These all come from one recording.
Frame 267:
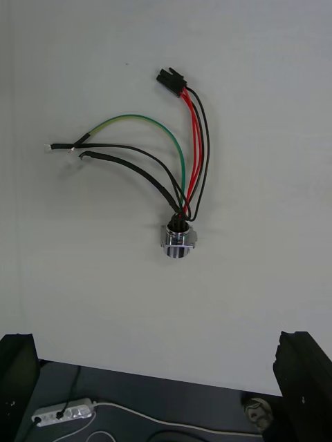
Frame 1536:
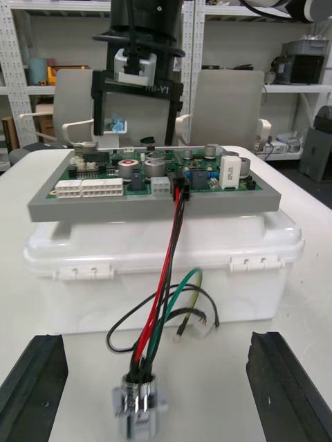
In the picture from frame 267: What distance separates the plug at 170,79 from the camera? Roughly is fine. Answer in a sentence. The camera is 24 cm from the plug at 170,79.
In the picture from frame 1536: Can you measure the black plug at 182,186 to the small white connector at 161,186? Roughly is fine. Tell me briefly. About 2 cm, straight-line.
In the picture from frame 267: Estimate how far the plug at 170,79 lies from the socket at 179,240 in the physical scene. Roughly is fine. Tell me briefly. Around 14 cm.
